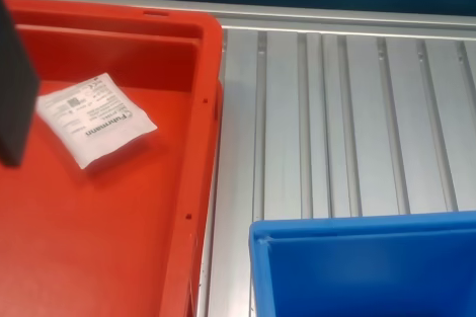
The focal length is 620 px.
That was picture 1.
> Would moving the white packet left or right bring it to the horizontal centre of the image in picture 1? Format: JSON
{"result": "right"}
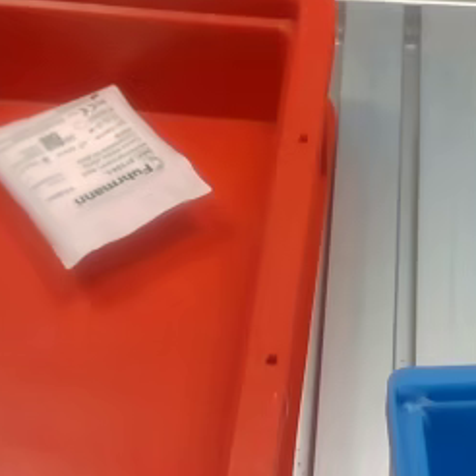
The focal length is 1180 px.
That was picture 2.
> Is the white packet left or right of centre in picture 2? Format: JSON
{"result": "left"}
